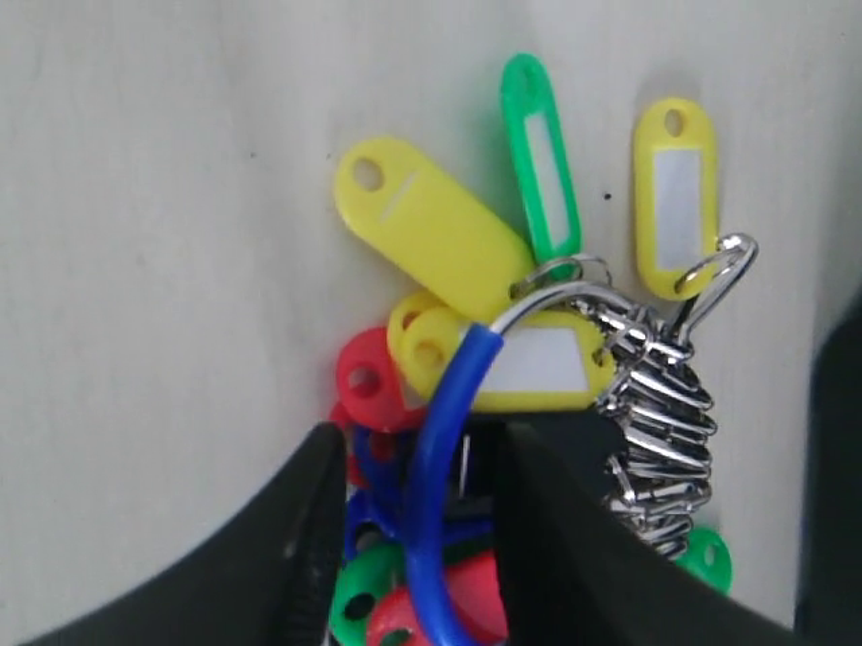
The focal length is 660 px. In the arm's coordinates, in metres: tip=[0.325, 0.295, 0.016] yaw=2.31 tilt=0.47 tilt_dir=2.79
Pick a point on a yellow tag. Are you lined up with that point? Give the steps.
Yellow tag: at (399, 202)
Going straight down, the gripper lands at: (425, 472)
Error right in the picture ≈ 0.001 m
Error up in the picture ≈ 0.047 m
Picture right, in the arm's axes = (cos(yaw), sin(yaw)) = (cos(2.31), sin(2.31)) = (-0.674, 0.739)
Picture up, in the arm's axes = (-sin(yaw), cos(yaw)) = (-0.739, -0.674)
Move = error right · picture right + error up · picture up = 0.001 · (-0.674, 0.739) + 0.047 · (-0.739, -0.674) = (-0.035, -0.031) m
Target = tip + move = (0.325, 0.295) + (-0.035, -0.031) = (0.290, 0.264) m
Length of the move = √((-0.035)² + (-0.031)²) = 0.047 m
Lined up (within 0.02 m)? 0.047 ≥ 0.02, so no
